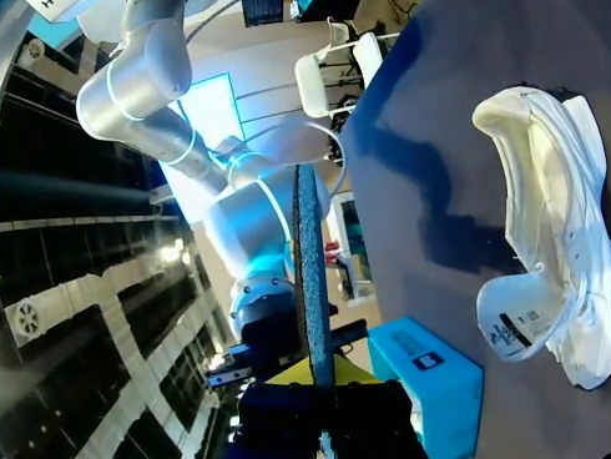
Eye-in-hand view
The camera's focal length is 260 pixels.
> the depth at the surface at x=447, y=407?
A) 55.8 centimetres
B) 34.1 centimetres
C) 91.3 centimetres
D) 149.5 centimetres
B
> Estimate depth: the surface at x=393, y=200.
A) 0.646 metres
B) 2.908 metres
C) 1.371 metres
A
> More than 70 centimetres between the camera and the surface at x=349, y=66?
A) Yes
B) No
A
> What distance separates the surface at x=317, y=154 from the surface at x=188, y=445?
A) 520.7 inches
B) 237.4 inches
B
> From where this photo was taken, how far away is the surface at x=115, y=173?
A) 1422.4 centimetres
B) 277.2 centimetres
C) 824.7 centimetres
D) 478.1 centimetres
D
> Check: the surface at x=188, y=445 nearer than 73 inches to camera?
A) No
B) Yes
A
